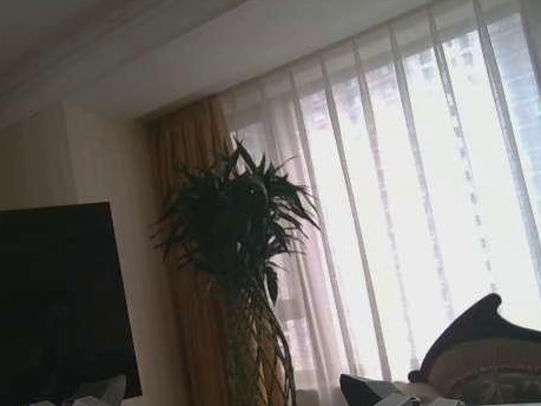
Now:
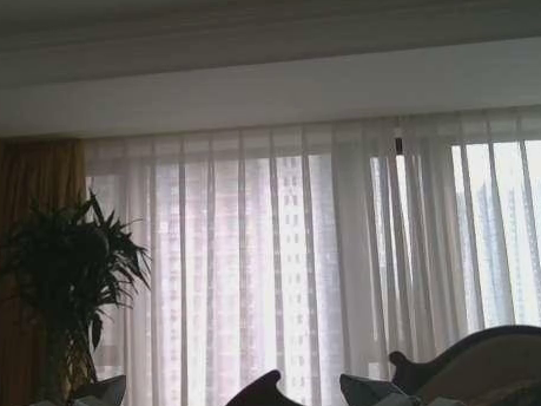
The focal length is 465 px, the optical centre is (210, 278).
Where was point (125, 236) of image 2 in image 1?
[282, 179]
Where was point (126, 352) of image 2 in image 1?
[307, 302]
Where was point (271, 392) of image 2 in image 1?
[493, 319]
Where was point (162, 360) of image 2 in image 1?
[347, 305]
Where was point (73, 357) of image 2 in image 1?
[254, 314]
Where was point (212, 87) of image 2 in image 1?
out of view
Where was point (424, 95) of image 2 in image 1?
out of view
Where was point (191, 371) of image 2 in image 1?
[383, 312]
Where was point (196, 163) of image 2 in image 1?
[343, 81]
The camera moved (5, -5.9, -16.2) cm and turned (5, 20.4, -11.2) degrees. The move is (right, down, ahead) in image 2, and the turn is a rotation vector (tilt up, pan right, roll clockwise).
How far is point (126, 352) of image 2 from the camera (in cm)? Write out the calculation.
Same point in image 1: (307, 302)
Lens distortion: small
Without the rotation = (307, 302) rotated by (-5, -20.4, 11.2) degrees = (130, 345)
Shift in y = 345 − 352 = -7 px, too small to triangulate
Depth ≈ 276.7 cm
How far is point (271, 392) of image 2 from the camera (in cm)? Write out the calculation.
Same point in image 1: (493, 319)
Lens distortion: small
Without the rotation = (493, 319) rotated by (-5, -20.4, 11.2) degrees = (288, 386)
Shift in x = 288 − 271 = 17 px
Pixels from centre = 288 − 210 = 78 px
Depth = (focal length × move right − pixels from centre × move ahead) ÷ shift = (465 × 5 − 78 × (-16.2)) ÷ 17 = (2325 − (-1263.6)) ÷ 17 = 3588.6 ÷ 17 = 211.1 cm
